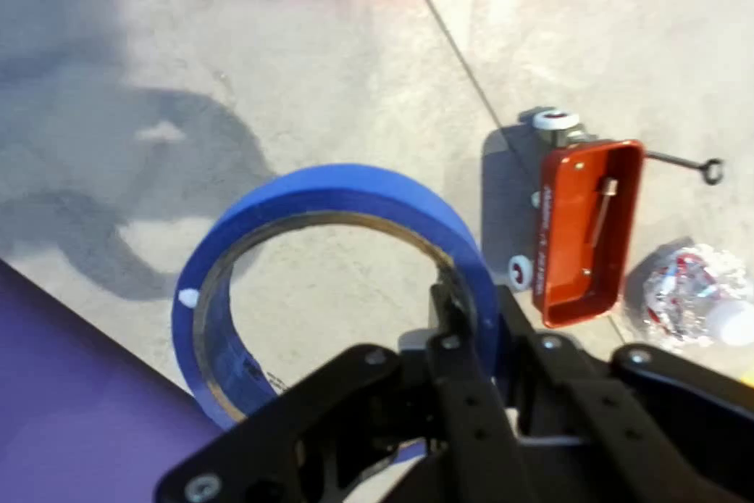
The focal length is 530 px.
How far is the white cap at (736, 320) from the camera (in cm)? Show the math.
Physical span ≈ 2.7 cm
Edge pixels: (736, 300), (736, 346)
Span in the image = 346 - 300 = 46 px
Distance from the camera = focal length · physical span / span in the image = 530 · 2.7 / 46 = 31.1 cm
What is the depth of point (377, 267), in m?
0.296
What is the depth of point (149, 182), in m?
0.244
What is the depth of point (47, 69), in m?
0.217
